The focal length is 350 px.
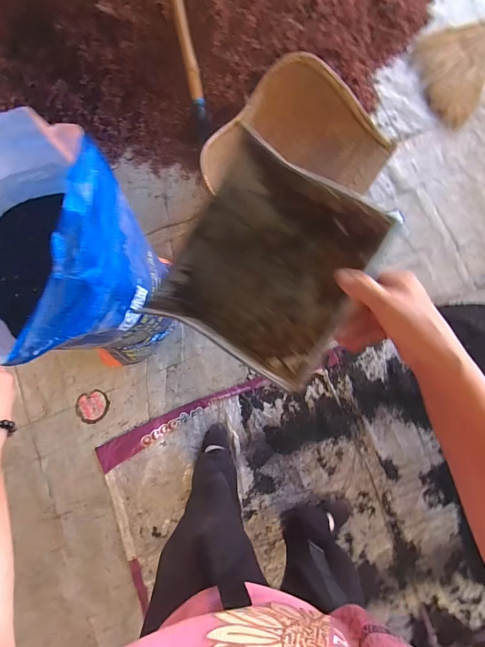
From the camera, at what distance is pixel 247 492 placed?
3.867ft

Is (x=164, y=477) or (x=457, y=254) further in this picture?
(x=457, y=254)

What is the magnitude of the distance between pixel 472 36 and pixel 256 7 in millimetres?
855

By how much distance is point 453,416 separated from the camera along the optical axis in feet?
0.98

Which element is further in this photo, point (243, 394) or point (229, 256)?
point (243, 394)

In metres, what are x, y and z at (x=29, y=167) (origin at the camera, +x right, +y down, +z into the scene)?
(-0.390, -0.285, 0.639)

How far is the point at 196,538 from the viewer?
0.58 m

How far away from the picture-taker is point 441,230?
1300mm

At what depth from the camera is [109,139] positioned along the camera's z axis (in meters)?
1.33

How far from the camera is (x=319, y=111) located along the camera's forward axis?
4.074ft

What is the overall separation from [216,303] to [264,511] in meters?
0.98

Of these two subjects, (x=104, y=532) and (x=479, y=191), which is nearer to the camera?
(x=104, y=532)

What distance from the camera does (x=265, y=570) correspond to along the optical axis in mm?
1130

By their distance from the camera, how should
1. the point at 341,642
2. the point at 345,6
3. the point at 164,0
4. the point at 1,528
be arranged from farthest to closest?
the point at 345,6 > the point at 164,0 > the point at 1,528 > the point at 341,642

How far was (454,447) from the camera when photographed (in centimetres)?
30.1

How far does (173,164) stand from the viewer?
1.36m

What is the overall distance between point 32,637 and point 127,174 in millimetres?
1605

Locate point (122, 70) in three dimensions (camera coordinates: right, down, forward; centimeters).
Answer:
(-42.2, -89.1, 123.2)

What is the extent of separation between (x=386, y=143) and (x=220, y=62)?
0.65 meters

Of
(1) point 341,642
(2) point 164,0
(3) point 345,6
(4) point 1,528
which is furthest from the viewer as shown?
(3) point 345,6

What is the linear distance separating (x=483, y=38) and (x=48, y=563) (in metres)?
2.43

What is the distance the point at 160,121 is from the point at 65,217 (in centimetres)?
101.6

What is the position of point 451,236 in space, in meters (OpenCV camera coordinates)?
(0.779, -0.323, 1.303)
